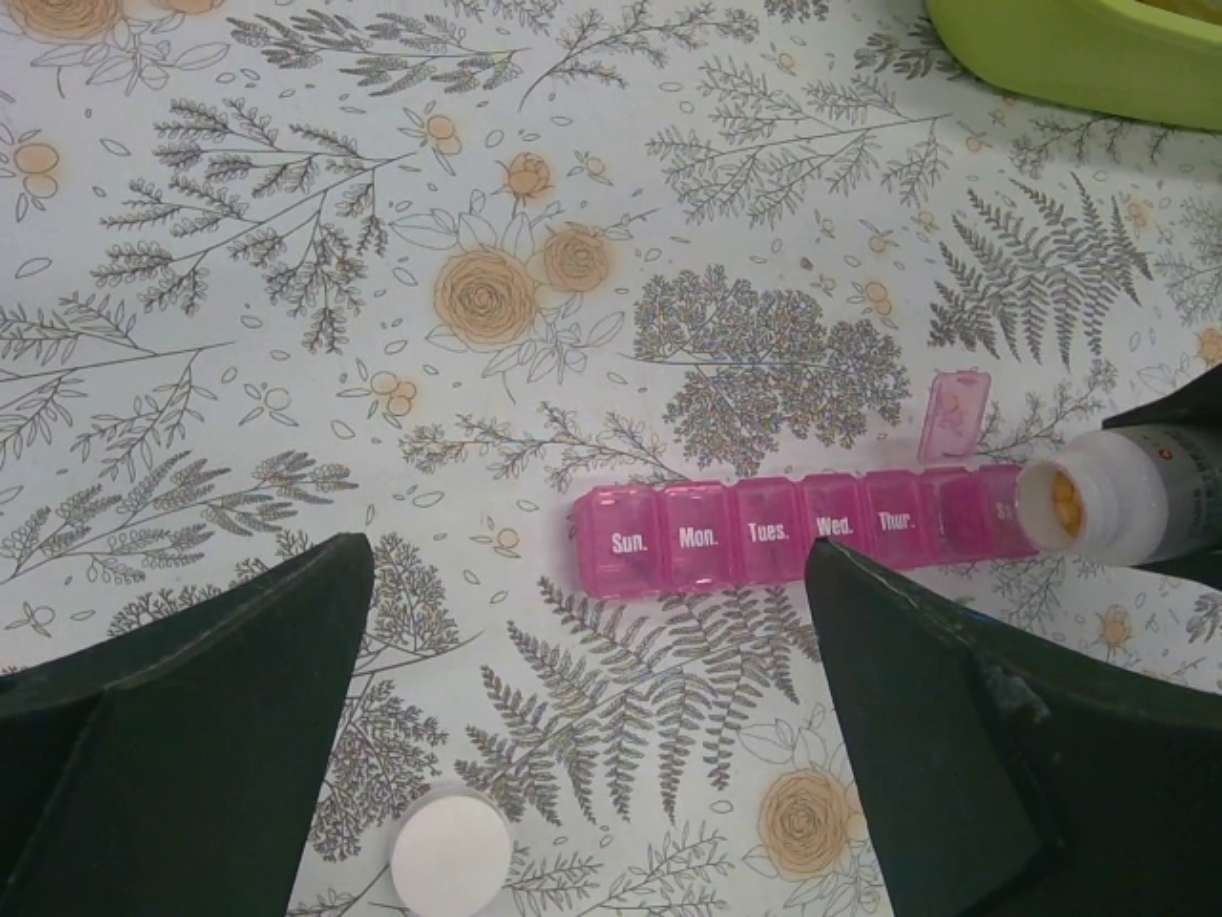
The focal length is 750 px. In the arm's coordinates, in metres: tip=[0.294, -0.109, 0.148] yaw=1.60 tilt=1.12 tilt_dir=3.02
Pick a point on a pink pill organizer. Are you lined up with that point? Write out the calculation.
Pink pill organizer: pixel (707, 535)
Spot straight below the gripper: (483, 590)
Gap right in the picture ≈ 0.076 m
Gap up in the picture ≈ 0.020 m
Picture right, in the arm's axes = (cos(yaw), sin(yaw)) = (cos(1.60), sin(1.60)) = (-0.029, 1.000)
Picture up, in the arm's axes = (-sin(yaw), cos(yaw)) = (-1.000, -0.029)
Move = gap right × picture right + gap up × picture up = 0.076 × (-0.029, 1.000) + 0.020 × (-1.000, -0.029) = (-0.022, 0.075) m
Target = tip + move = (0.294, -0.109) + (-0.022, 0.075) = (0.272, -0.034) m
Length of the move = √((-0.022)² + 0.075²) = 0.078 m
Lined up (within 0.02 m)? 0.078 ≥ 0.02, so no
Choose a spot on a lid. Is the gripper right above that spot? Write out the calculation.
Lid: pixel (961, 392)
Spot straight below the gripper: (483, 590)
Gap right in the picture ≈ 0.178 m
Gap up in the picture ≈ 0.078 m
Picture right, in the arm's axes = (cos(yaw), sin(yaw)) = (cos(1.60), sin(1.60)) = (-0.029, 1.000)
Picture up, in the arm's axes = (-sin(yaw), cos(yaw)) = (-1.000, -0.029)
Move = gap right × picture right + gap up × picture up = 0.178 × (-0.029, 1.000) + 0.078 × (-1.000, -0.029) = (-0.083, 0.176) m
Target = tip + move = (0.294, -0.109) + (-0.083, 0.176) = (0.211, 0.067) m
Length of the move = √((-0.083)² + 0.176²) = 0.195 m
Lined up (within 0.02 m)? 0.195 ≥ 0.02, so no
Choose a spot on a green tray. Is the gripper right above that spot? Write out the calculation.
Green tray: pixel (1127, 58)
Spot straight below the gripper: (483, 590)
Gap right in the picture ≈ 0.268 m
Gap up in the picture ≈ 0.236 m
Picture right, in the arm's axes = (cos(yaw), sin(yaw)) = (cos(1.60), sin(1.60)) = (-0.029, 1.000)
Picture up, in the arm's axes = (-sin(yaw), cos(yaw)) = (-1.000, -0.029)
Move = gap right × picture right + gap up × picture up = 0.268 × (-0.029, 1.000) + 0.236 × (-1.000, -0.029) = (-0.244, 0.261) m
Target = tip + move = (0.294, -0.109) + (-0.244, 0.261) = (0.050, 0.152) m
Length of the move = √((-0.244)² + 0.261²) = 0.357 m
Lined up (within 0.02 m)? 0.357 ≥ 0.02, so no
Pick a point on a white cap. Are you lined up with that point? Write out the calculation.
White cap: pixel (451, 854)
Spot straight below the gripper: (483, 590)
Gap right in the picture ≈ -0.009 m
Gap up in the picture ≈ -0.086 m
Picture right, in the arm's axes = (cos(yaw), sin(yaw)) = (cos(1.60), sin(1.60)) = (-0.029, 1.000)
Picture up, in the arm's axes = (-sin(yaw), cos(yaw)) = (-1.000, -0.029)
Move = gap right × picture right + gap up × picture up = -0.009 × (-0.029, 1.000) + (-0.086) × (-1.000, -0.029) = (0.086, -0.007) m
Target = tip + move = (0.294, -0.109) + (0.086, -0.007) = (0.380, -0.116) m
Length of the move = √(0.086² + (-0.007)²) = 0.086 m
Lined up (within 0.02 m)? 0.086 ≥ 0.02, so no
